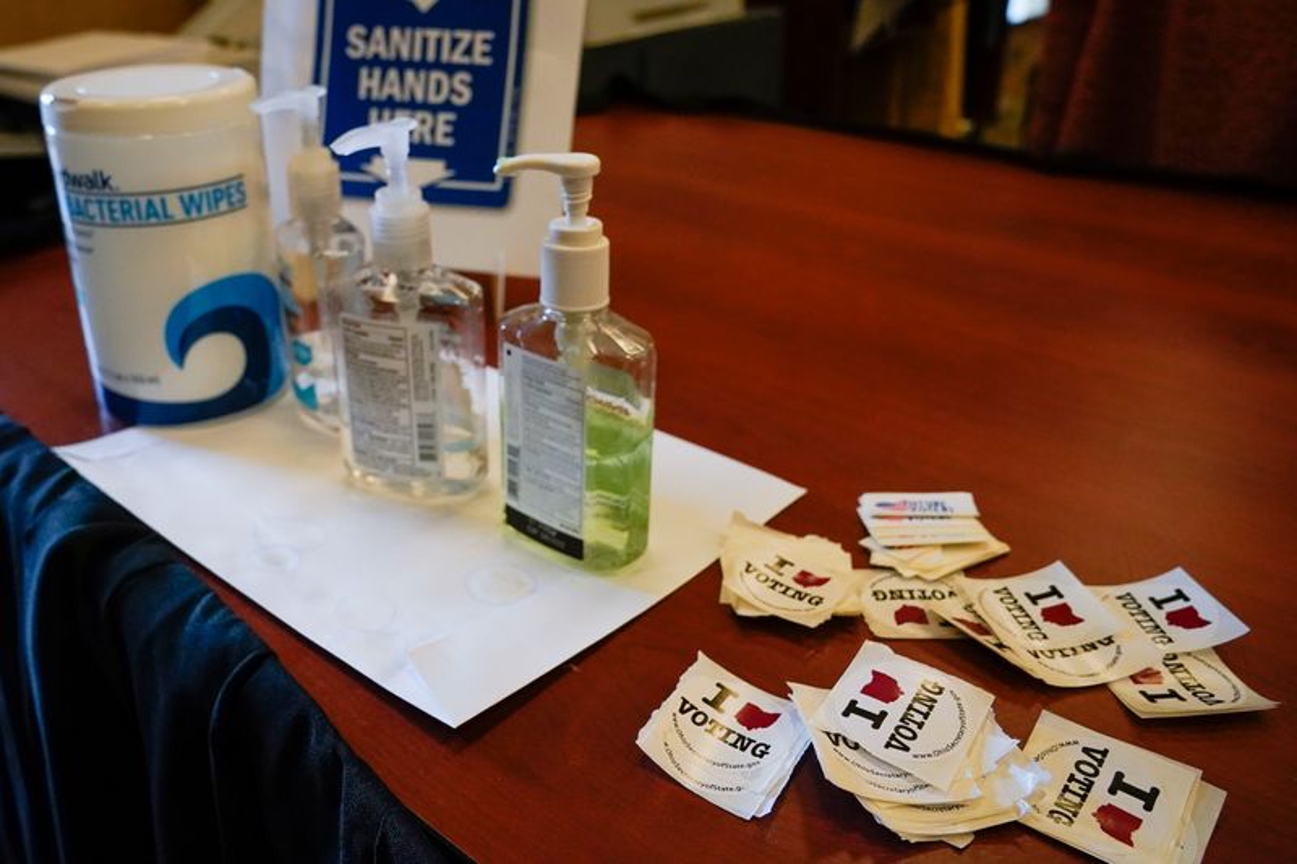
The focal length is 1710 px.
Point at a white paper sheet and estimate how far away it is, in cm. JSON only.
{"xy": [409, 556], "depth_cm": 79.7}
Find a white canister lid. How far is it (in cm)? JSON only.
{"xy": [148, 99], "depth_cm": 82.3}
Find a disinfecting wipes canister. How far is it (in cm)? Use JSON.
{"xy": [167, 237], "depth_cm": 84.9}
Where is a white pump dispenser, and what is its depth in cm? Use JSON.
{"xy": [577, 393], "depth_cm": 74.8}
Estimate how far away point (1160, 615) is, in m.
0.757
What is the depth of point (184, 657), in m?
0.739
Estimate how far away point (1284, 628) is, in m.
0.761
